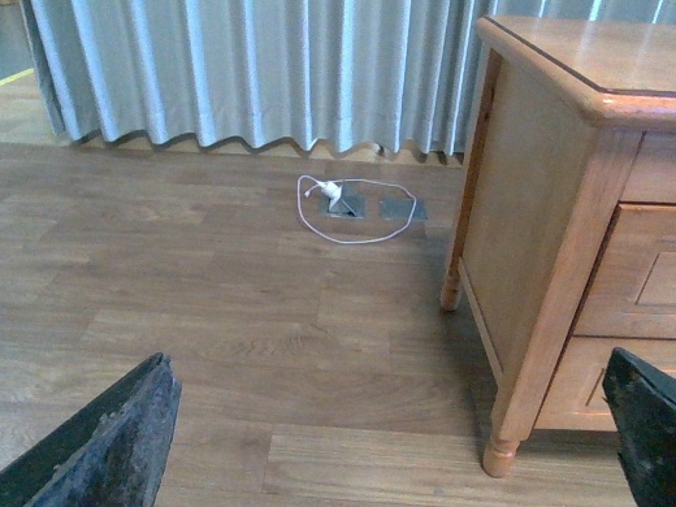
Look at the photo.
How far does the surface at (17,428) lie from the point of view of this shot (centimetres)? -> 73.5 centimetres
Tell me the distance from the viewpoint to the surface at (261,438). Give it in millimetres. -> 735 millimetres
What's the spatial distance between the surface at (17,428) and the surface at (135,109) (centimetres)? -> 111.0 centimetres
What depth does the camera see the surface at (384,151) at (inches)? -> 65.8 inches
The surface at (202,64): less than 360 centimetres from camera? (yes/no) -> Yes
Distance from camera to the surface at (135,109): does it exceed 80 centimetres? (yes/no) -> Yes
